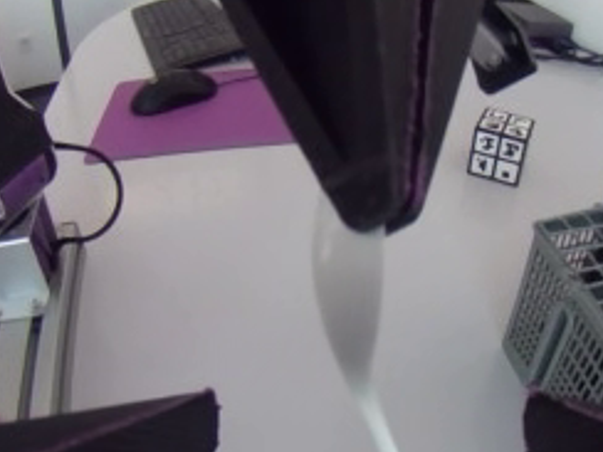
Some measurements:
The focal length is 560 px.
[request] Does the point at (102, 50) sit beyond the 200 cm mark from the camera? Return a boolean.
[reply] False
[request] What's the depth to the point at (63, 33)? In cm, please.
[reply] 255.3 cm
[request] How much extra distance from the camera does the point at (109, 8) have compared with the point at (65, 342)? In cm, please.
[reply] 213.7 cm
[request] what depth is the point at (95, 226) at
In cm, please.
[reply] 55.6 cm
[request] Depth reading at the point at (552, 277)? In cm, please.
[reply] 33.0 cm
